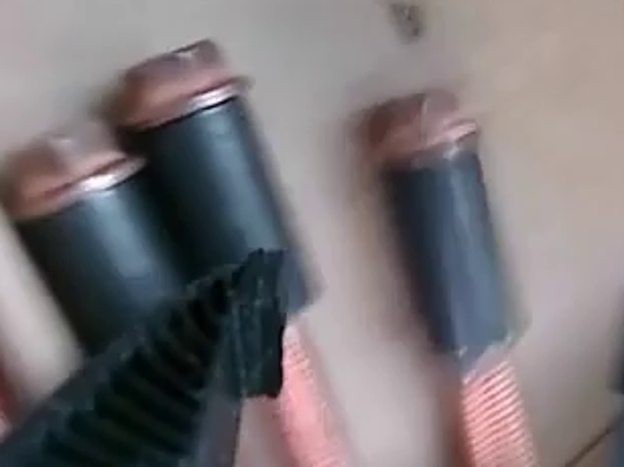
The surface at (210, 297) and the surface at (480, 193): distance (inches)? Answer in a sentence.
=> The direct distance between the surface at (210, 297) and the surface at (480, 193) works out to 3in.
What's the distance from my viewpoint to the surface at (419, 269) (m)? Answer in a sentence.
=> Along the camera's viewing axis, the surface at (419, 269) is 0.18m out.
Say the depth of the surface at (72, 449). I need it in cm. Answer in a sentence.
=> The surface at (72, 449) sits 10cm from the camera.
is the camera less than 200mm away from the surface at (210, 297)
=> yes
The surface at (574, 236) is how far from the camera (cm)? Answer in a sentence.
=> From the lens, the surface at (574, 236) is about 20cm away.
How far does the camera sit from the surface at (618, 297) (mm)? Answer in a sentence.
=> Seen from the camera, the surface at (618, 297) lies at a depth of 203mm.
